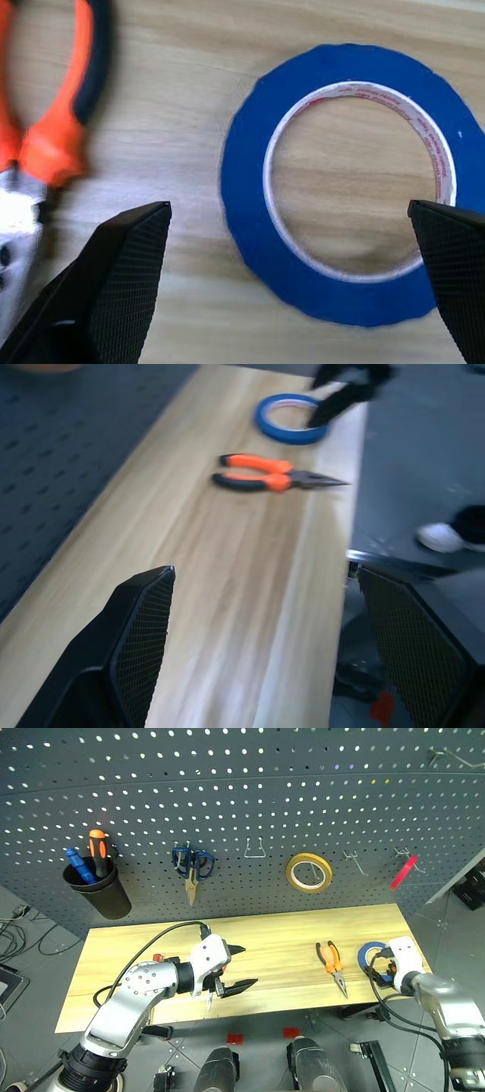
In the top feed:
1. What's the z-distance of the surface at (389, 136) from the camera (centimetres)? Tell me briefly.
Roughly 16 centimetres.
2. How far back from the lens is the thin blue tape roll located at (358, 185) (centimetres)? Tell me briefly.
About 16 centimetres from the camera.
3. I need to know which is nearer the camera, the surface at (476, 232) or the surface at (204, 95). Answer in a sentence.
The surface at (476, 232) is closer.
